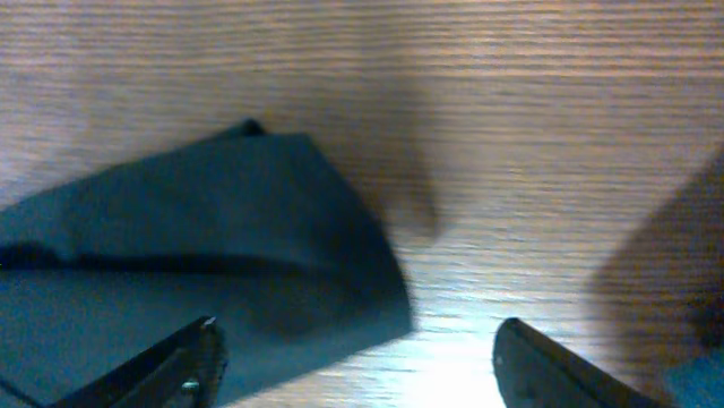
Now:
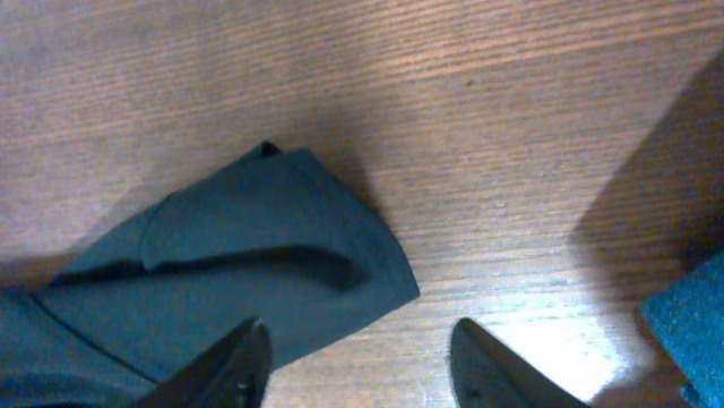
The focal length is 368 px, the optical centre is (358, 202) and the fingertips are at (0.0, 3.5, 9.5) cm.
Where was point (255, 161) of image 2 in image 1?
[232, 140]
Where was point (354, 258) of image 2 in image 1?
[342, 280]
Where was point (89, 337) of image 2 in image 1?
out of view
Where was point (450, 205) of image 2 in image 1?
[461, 231]
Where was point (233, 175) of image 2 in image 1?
[202, 153]
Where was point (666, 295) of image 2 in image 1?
[697, 370]
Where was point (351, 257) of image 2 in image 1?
[336, 275]
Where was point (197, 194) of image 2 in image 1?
[149, 171]
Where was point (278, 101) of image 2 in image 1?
[274, 72]
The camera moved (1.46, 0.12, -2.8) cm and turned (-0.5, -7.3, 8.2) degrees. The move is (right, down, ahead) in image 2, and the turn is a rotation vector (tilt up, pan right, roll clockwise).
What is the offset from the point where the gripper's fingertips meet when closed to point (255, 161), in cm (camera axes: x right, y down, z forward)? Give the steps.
In image 1: (232, 140)
Lens distortion: small
With the camera's turn undone = (232, 140) rotated by (0.5, 7.3, -8.2) degrees = (275, 154)
Disparity in x = 275 - 255 = 20 px
Pixels from centre = 275 - 358 = -83 px
Depth = (focal length * move right - pixels from centre * move ahead) / disparity = (368 * 1.46 - (-83) * (-2.8)) / 20 = (537.28 - 232.4) / 20 = 304.88 / 20 = 15.2 cm
Right of the camera = (x - centre x) * depth / focal length = (255 - 358) * 15.2 / 368 = -4.3 cm
Down from the camera = (y - centre y) * depth / focal length = (161 - 202) * 15.2 / 368 = -1.7 cm
From the fingertips = (right, down, depth) - fingertips = (-4.3, -1.7, 15.2) - (0.0, 3.5, 9.5) = (-4.3, -5.2, 5.7) cm
Between the fingers? no
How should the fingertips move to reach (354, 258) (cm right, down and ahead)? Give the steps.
In image 1: (342, 280)
Lens distortion: small
With the camera's turn undone = (342, 280) rotated by (0.5, 7.3, -8.2) degrees = (400, 275)
Disparity in x = 400 - 354 = 46 px
Pixels from centre = 400 - 358 = 42 px
Depth = (focal length * move right - pixels from centre * move ahead) / disparity = (368 * 1.46 - 42 * (-2.8)) / 46 = (537.28 - (-117.6)) / 46 = 654.88 / 46 = 14.2 cm
Right of the camera = (x - centre x) * depth / focal length = (354 - 358) * 14.2 / 368 = -0.2 cm
Down from the camera = (y - centre y) * depth / focal length = (258 - 202) * 14.2 / 368 = 2.2 cm
From the fingertips = (right, down, depth) - fingertips = (-0.2, 2.2, 14.2) - (0.0, 3.5, 9.5) = (-0.2, -1.3, 4.7) cm
Between the fingers? no
